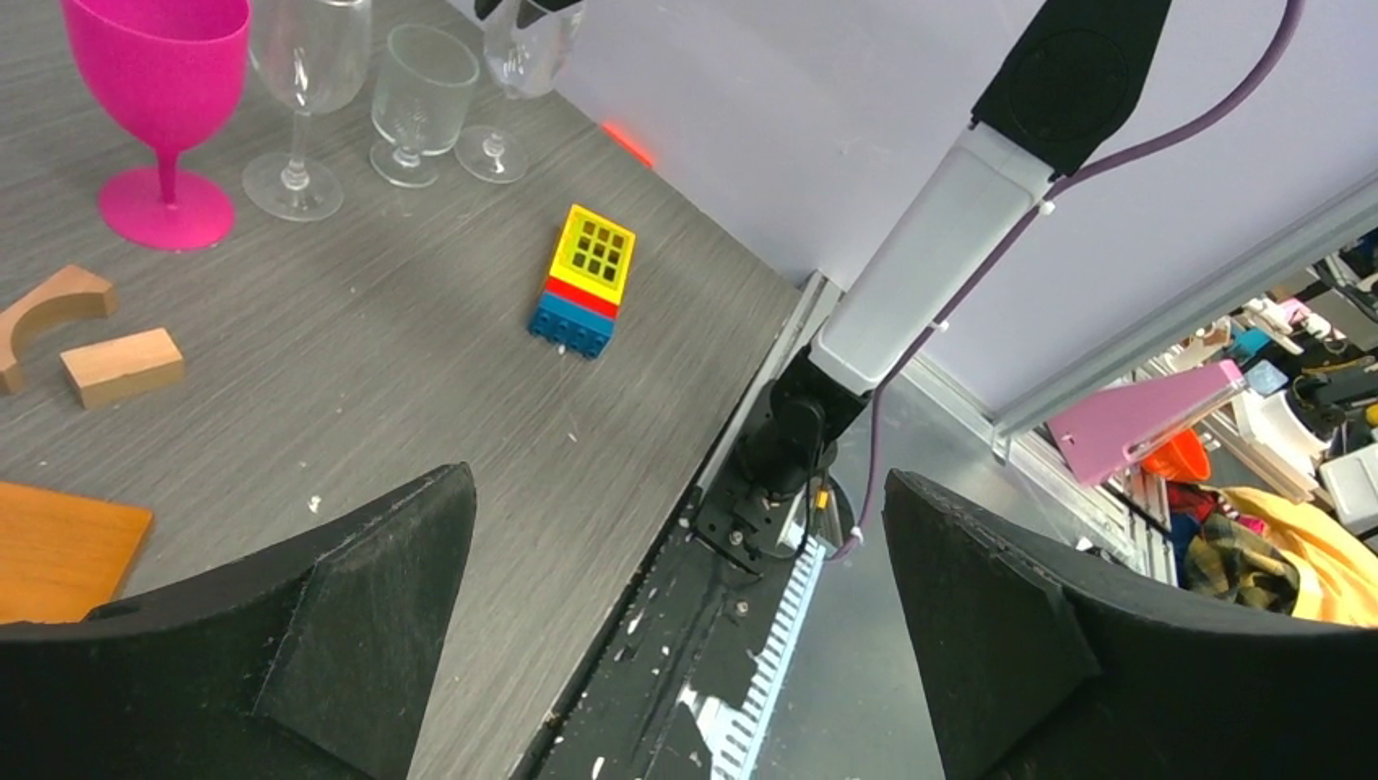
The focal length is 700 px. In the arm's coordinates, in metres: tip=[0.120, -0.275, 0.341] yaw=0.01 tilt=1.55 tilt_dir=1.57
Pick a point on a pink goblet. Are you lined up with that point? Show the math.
Pink goblet: at (160, 49)
Going straight down, the gripper lands at: (397, 761)
Gap right in the picture ~ -0.213 m
Gap up in the picture ~ 0.276 m
Picture right, in the arm's axes = (cos(yaw), sin(yaw)) = (cos(0.01), sin(0.01)) = (1.000, 0.010)
Picture up, in the arm's axes = (-sin(yaw), cos(yaw)) = (-0.010, 1.000)
Move = gap right * picture right + gap up * picture up = -0.213 * (1.000, 0.010) + 0.276 * (-0.010, 1.000) = (-0.216, 0.274) m
Target = tip + move = (0.120, -0.275) + (-0.216, 0.274) = (-0.096, -0.001) m
Distance to move = sqrt((-0.216)**2 + 0.274**2) = 0.349 m
Lined up (within 0.02 m)? 0.349 >= 0.02, so no
